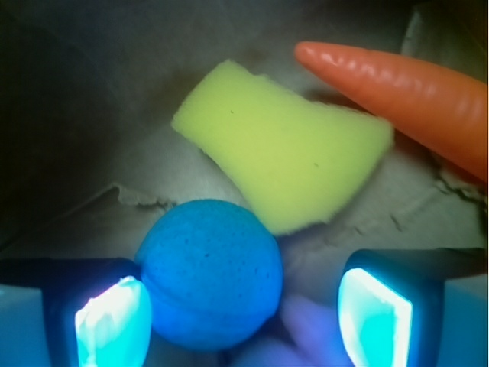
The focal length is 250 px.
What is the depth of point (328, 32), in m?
0.097
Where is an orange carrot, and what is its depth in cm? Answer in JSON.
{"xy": [405, 92], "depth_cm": 6.9}
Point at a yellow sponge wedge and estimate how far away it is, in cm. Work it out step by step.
Position in the image: (283, 157)
Endpoints: (217, 65), (351, 198)
Apparent size = √((351 − 217)² + (198 − 65)²) = 189 px
True size ≈ 5.6 cm
Depth = focal length × true size / apparent size = 250 × 5.6 / 189 = 7.4 cm
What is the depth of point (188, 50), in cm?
9.3
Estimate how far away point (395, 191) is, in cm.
9.0
